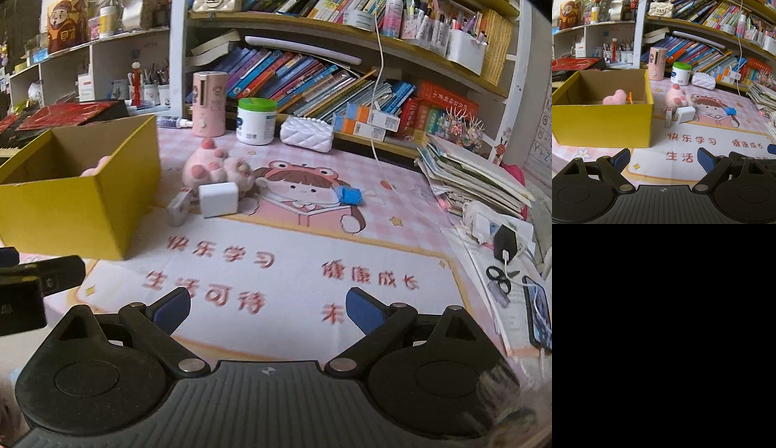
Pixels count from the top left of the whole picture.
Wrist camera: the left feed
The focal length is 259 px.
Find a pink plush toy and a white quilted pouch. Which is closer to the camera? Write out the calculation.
Pink plush toy: at (214, 169), depth: about 35.5 cm
White quilted pouch: at (306, 133), depth: about 56.3 cm
Comparison: 35.5 < 56.3
Closer: pink plush toy
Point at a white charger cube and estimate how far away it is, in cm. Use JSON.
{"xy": [219, 200], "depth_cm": 34.8}
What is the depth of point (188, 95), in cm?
65.9
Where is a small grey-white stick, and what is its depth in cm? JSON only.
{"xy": [178, 208], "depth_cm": 32.8}
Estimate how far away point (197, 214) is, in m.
0.365
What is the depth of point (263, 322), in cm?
24.6
